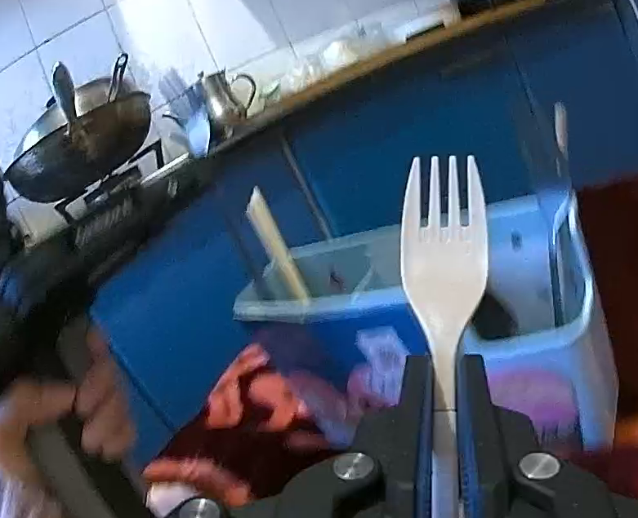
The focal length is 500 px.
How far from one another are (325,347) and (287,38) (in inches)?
44.78

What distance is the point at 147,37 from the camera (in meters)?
1.095

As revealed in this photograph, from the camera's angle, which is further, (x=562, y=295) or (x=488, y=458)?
(x=562, y=295)

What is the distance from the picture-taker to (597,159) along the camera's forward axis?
95.0 centimetres

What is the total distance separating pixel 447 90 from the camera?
805 mm

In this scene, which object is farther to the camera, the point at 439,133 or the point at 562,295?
the point at 439,133

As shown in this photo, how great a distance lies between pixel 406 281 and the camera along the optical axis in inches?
5.72

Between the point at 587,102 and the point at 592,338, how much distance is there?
3.042 ft

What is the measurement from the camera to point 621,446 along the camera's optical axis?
0.192m

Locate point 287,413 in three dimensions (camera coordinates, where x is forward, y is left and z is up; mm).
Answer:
(399, 30, -126)

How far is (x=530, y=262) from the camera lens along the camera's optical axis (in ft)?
0.762

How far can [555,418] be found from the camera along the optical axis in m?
0.207

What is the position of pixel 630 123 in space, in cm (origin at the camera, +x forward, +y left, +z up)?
(97.3, -71.2, 32.1)

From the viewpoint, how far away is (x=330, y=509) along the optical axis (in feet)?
0.232

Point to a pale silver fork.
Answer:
(444, 248)

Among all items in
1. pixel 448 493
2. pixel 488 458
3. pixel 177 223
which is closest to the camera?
pixel 488 458

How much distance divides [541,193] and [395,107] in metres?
0.612

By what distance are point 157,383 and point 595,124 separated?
3.256 feet
